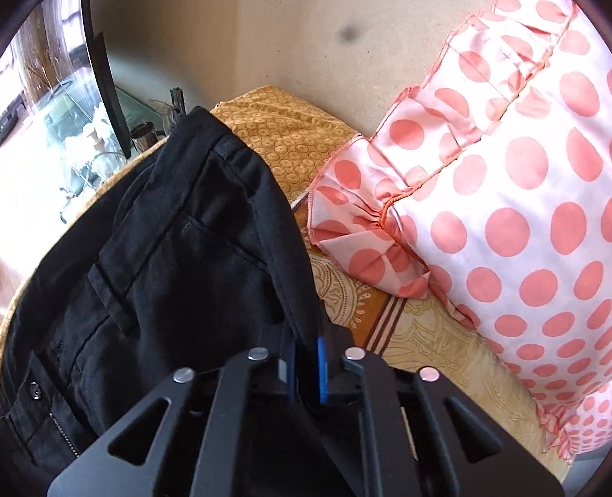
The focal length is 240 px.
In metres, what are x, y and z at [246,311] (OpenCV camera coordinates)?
(-0.033, 0.035, 0.128)

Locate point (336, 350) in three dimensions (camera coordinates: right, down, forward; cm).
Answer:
(1.1, 3.7, 8.2)

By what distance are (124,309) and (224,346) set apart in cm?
7.0

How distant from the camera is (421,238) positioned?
13.8cm

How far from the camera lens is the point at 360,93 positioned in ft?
0.65

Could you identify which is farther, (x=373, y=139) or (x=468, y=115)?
(x=373, y=139)

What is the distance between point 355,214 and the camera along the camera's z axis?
17.3cm

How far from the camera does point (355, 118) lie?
0.730ft

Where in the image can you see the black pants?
(158, 243)

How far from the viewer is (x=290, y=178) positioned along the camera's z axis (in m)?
0.19

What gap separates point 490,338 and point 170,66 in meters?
0.58

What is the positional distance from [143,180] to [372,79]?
217 millimetres

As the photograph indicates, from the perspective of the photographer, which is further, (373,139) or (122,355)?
(373,139)

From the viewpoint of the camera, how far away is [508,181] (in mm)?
84

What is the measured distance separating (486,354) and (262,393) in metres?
0.18

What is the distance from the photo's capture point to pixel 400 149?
0.477 feet

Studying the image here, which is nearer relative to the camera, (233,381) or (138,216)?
(233,381)

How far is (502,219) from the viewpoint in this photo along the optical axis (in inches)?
3.44
